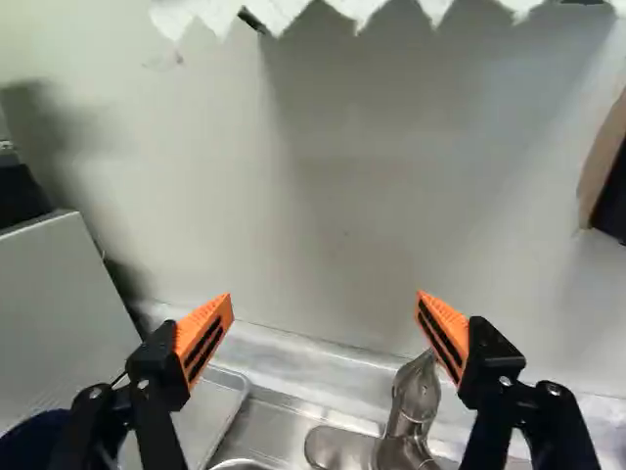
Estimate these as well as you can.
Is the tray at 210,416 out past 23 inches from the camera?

No.

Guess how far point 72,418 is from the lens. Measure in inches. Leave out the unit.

3.5

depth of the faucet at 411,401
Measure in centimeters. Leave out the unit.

23.7

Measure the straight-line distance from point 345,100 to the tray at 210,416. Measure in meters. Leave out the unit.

0.497

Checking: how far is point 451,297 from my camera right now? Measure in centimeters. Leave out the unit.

30.6

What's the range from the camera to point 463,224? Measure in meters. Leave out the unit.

0.264

